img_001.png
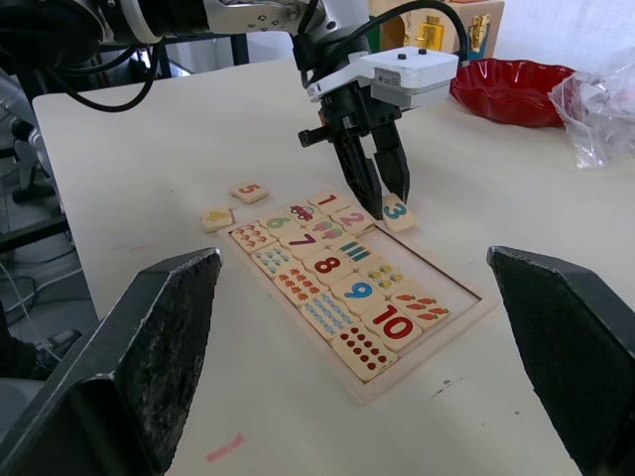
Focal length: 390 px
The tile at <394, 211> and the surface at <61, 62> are 28.3 centimeters apart.
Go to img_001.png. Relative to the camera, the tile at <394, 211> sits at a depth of 35.4 centimeters.
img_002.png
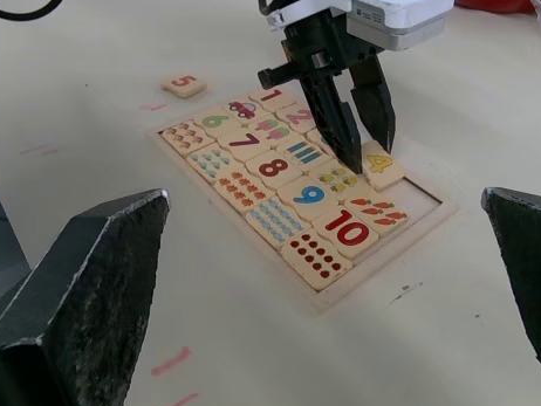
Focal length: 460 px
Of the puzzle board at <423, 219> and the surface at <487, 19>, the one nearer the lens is the puzzle board at <423, 219>.
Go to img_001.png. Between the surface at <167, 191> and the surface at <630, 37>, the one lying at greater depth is the surface at <630, 37>.
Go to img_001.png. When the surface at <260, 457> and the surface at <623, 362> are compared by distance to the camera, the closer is the surface at <623, 362>.
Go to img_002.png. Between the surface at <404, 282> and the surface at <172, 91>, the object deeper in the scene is the surface at <172, 91>.
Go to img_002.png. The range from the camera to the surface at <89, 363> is 6.7 centimeters.
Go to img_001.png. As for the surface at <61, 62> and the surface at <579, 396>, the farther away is the surface at <61, 62>.
